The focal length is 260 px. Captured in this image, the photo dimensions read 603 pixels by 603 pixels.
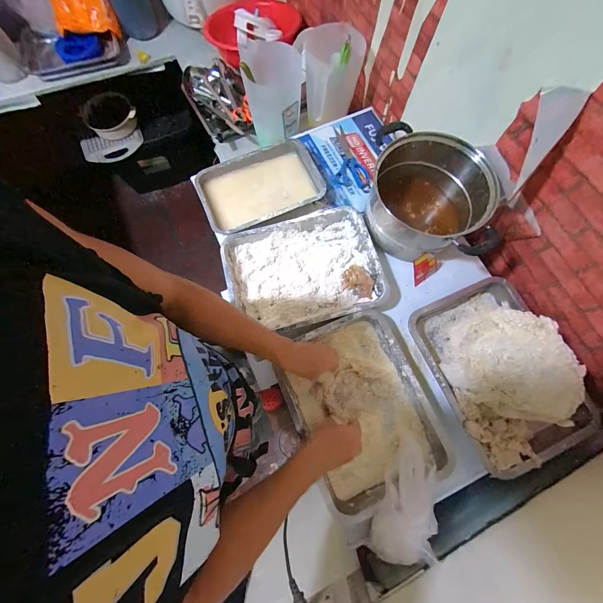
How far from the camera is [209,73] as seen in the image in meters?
0.908

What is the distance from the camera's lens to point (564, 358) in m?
0.405

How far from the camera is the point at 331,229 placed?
2.208ft

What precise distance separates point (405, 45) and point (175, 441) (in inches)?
38.79

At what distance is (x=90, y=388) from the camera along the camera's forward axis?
19.4 cm

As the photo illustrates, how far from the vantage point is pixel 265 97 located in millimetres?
719

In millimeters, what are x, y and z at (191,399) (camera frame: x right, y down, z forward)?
(-122, 108, 288)

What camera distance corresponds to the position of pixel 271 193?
69.4cm

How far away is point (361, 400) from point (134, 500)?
0.437m

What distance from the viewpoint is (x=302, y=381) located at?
57.1cm

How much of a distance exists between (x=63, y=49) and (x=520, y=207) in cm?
165.1

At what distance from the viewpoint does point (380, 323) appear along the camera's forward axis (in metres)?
0.575

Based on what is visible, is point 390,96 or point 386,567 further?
point 390,96

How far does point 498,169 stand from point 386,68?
477 mm

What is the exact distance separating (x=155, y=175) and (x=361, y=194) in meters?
1.418

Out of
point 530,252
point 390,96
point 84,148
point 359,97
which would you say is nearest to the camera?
point 530,252

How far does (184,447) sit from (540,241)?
744 millimetres

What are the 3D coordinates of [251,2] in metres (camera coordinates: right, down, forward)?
(-0.188, -1.118, 0.972)

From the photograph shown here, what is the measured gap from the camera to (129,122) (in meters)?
1.298

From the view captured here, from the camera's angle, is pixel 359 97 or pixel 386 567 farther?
pixel 359 97

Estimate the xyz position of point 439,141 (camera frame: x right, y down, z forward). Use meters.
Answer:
(0.308, -0.357, 0.580)

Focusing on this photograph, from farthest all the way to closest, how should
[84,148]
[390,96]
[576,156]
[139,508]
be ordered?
[84,148]
[390,96]
[576,156]
[139,508]

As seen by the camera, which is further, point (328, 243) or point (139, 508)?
point (328, 243)
